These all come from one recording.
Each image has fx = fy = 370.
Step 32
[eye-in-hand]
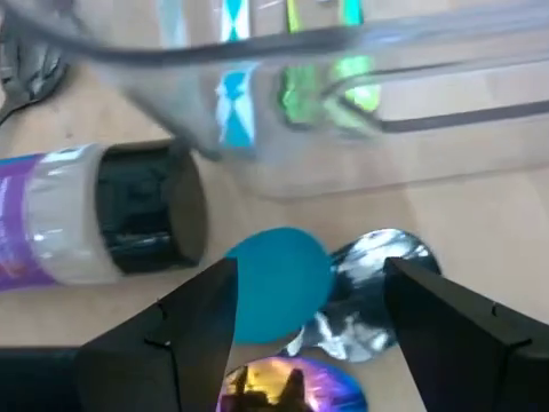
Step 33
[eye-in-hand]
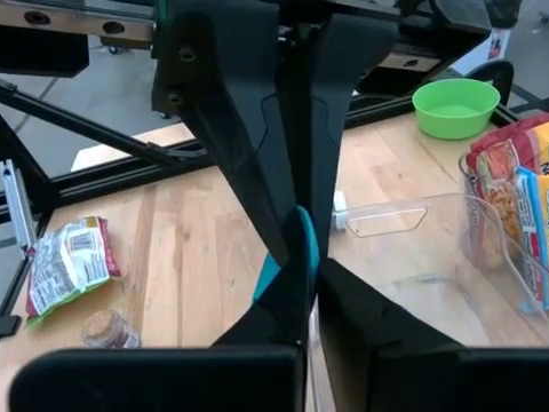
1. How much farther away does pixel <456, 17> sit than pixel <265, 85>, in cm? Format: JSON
{"value_cm": 2.2}
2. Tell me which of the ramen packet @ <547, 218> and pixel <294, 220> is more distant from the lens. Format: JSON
{"value": "ramen packet @ <547, 218>"}
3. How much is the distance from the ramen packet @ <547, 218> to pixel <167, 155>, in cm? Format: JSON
{"value_cm": 51.2}
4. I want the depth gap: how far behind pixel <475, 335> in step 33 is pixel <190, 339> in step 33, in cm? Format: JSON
{"value_cm": 5.7}
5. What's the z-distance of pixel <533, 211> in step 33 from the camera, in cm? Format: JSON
{"value_cm": 31.2}
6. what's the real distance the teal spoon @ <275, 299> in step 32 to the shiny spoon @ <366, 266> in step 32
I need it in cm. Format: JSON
{"value_cm": 3.2}
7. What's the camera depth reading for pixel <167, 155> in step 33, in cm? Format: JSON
{"value_cm": 60.5}
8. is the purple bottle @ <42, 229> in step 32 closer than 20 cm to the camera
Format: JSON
{"value": true}
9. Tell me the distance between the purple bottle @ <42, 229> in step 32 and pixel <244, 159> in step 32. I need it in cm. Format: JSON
{"value_cm": 7.4}
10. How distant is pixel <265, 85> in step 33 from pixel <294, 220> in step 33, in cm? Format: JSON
{"value_cm": 4.2}
